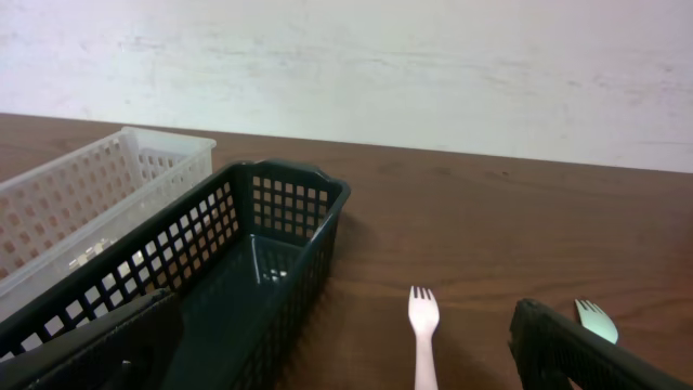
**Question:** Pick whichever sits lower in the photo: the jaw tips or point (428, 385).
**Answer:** Point (428, 385) is lower in the photo.

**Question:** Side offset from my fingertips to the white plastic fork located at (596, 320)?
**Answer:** It's 21.2 centimetres to the right.

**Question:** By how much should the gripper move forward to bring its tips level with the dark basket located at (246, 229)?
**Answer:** Approx. 25.0 centimetres.

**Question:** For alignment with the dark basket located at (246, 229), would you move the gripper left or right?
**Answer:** That's left.

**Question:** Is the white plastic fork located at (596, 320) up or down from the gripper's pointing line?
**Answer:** It's down.

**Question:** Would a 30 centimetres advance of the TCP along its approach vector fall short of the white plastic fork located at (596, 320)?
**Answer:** No.

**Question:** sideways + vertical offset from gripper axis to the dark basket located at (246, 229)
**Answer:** Move the gripper 10.4 centimetres to the left and 11.8 centimetres down.

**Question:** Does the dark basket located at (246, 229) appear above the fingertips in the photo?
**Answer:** Yes.

